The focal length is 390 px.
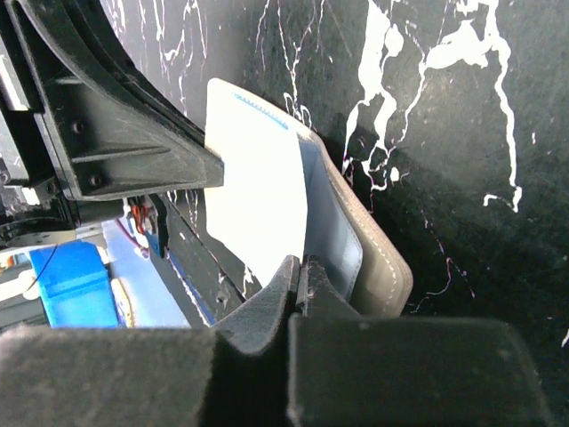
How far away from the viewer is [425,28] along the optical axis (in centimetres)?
11.0

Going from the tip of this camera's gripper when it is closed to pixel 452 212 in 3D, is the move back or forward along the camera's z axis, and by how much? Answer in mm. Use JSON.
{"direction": "back", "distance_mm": 33}

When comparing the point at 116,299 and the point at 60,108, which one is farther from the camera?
the point at 116,299

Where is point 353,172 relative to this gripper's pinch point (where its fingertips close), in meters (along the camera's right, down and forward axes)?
(0.020, -0.035, 0.001)

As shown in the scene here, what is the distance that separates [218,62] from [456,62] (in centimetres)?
15.0

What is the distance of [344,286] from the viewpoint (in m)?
0.141

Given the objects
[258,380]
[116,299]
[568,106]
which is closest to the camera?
[258,380]

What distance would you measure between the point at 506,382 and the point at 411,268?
0.112 meters

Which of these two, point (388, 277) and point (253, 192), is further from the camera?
point (253, 192)

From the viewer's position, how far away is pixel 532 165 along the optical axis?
0.307ft

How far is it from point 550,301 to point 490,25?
0.245 ft

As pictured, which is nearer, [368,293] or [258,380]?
[258,380]

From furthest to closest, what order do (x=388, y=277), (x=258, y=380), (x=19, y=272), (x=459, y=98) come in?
(x=19, y=272)
(x=388, y=277)
(x=459, y=98)
(x=258, y=380)

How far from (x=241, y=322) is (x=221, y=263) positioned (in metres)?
0.216

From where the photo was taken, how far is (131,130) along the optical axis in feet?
0.694

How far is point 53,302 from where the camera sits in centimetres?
76.2

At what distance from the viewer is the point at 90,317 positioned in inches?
32.17

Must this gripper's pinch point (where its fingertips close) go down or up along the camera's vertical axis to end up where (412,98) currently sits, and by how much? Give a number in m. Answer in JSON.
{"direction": "up", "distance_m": 0.056}

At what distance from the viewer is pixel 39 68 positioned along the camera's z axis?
7.43 inches

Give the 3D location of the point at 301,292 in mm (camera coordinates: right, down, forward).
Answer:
(5, 22, 106)

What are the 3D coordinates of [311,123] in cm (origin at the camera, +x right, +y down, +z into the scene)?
(1.2, -3.8, 16.5)

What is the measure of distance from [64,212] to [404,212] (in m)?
0.377

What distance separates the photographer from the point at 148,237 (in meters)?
0.456

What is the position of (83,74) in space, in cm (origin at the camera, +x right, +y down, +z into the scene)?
(-9.4, -6.5, 19.1)

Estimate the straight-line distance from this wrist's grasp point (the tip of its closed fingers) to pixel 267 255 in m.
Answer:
0.052

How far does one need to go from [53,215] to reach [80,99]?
9.20 inches

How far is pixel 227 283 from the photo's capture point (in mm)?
301
